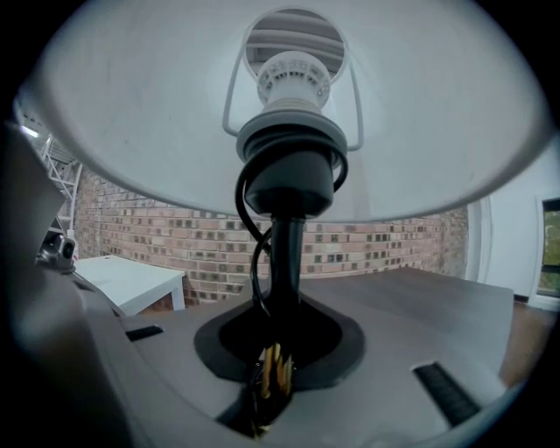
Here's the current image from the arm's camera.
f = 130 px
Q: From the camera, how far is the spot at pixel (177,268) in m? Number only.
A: 0.644
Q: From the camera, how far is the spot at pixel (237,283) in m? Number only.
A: 0.674
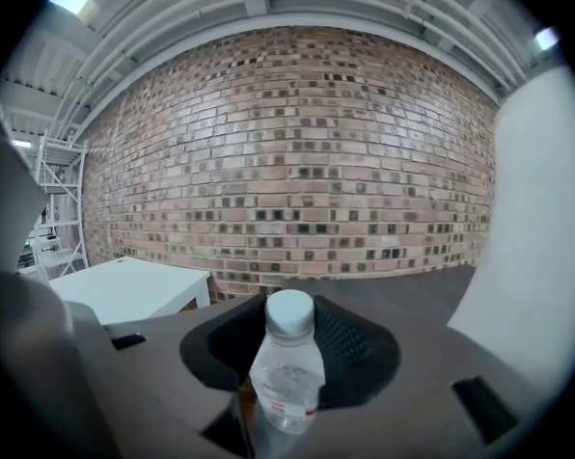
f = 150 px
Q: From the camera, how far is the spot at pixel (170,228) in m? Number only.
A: 0.670
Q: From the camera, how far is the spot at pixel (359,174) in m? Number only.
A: 0.566
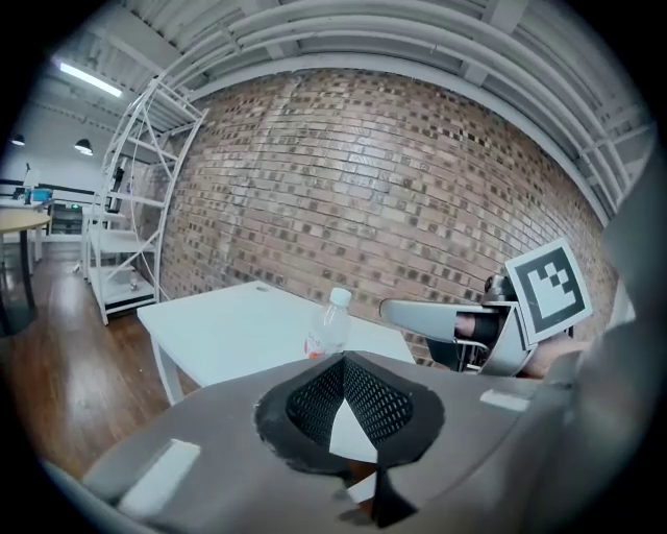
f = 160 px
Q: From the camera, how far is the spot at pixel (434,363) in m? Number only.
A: 0.697
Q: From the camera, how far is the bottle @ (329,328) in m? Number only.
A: 0.225
